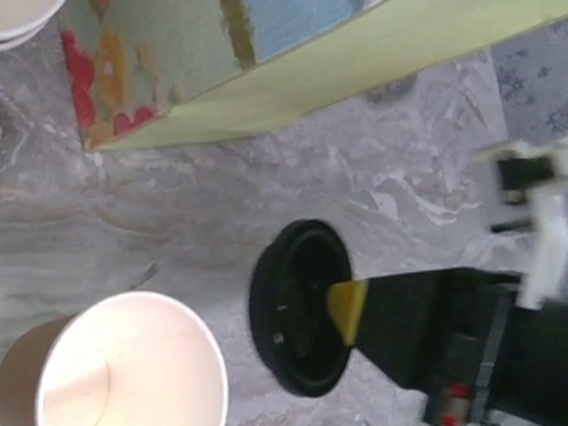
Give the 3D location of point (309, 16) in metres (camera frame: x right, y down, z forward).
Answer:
(0.008, -0.065, 0.216)

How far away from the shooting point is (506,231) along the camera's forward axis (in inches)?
11.42

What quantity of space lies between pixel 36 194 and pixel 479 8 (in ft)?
0.736

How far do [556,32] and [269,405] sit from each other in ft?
1.782

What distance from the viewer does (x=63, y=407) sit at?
1.006ft

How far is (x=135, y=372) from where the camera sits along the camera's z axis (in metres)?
0.312

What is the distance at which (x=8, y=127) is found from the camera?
1.032 ft

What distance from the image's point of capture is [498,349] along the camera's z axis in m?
0.264

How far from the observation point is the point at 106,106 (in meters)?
0.318

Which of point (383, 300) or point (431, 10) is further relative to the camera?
point (383, 300)

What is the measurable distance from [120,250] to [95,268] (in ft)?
0.064

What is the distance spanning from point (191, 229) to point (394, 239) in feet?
0.669

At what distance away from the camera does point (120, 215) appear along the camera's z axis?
0.353 meters

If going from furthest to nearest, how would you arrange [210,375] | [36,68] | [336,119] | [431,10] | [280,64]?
[336,119]
[36,68]
[210,375]
[280,64]
[431,10]

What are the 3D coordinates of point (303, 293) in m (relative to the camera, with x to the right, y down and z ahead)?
(0.009, 0.042, 0.323)

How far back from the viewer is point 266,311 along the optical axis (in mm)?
288

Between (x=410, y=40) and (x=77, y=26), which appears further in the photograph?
(x=77, y=26)

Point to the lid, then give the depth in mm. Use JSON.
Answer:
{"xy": [298, 311], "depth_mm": 314}
